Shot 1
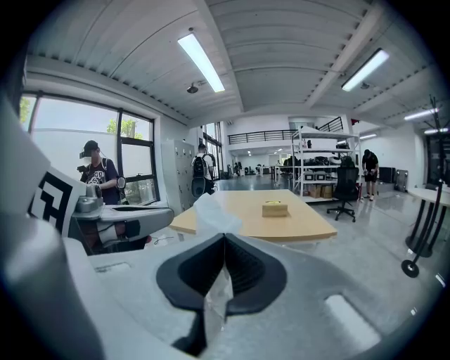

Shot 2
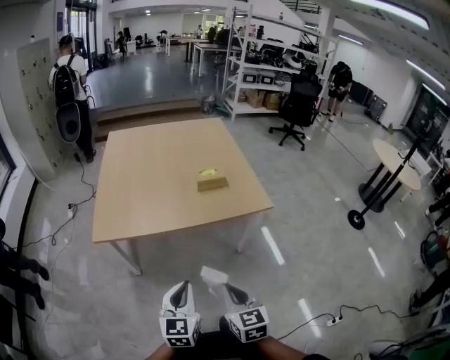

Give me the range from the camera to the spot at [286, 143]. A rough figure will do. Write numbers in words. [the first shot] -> four hundred forty-two centimetres
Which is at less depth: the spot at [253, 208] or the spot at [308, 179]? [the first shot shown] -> the spot at [253, 208]
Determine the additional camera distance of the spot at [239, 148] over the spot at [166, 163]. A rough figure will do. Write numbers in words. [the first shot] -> two hundred seventy-eight centimetres
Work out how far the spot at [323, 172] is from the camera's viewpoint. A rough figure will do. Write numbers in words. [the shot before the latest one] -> two hundred eleven centimetres
